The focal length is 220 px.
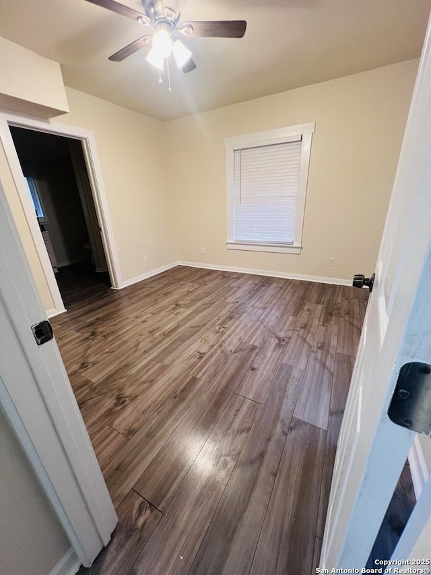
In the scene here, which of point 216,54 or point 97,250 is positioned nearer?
point 216,54

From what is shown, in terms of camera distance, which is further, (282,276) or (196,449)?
(282,276)

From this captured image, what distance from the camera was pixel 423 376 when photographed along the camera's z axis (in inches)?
9.9

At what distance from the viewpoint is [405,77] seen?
2340mm

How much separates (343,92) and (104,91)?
2.92 meters

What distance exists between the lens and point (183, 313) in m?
2.62

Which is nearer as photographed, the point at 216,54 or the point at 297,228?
the point at 216,54

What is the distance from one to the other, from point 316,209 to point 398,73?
4.98 ft

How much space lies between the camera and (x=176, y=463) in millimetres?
1100

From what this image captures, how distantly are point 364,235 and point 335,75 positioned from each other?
75.4 inches

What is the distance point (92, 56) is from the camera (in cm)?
204

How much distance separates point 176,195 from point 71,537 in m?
4.31

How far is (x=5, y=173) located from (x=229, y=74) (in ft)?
8.50

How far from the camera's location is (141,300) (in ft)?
9.95

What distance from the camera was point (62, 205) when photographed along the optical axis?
17.2ft

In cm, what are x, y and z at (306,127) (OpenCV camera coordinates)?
(120, -212, 286)

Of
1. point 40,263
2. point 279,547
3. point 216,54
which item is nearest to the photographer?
point 279,547

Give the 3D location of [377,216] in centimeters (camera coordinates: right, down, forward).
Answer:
(210, -92, 280)

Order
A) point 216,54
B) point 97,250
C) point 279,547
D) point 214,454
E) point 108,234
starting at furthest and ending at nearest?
point 97,250 > point 108,234 > point 216,54 > point 214,454 > point 279,547

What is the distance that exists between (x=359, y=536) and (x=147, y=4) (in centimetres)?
270

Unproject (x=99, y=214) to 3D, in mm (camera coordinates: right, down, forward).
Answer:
(-1689, -1057, 3143)

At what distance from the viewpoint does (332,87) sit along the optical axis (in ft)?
8.64

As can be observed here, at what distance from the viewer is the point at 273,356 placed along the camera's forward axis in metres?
1.85
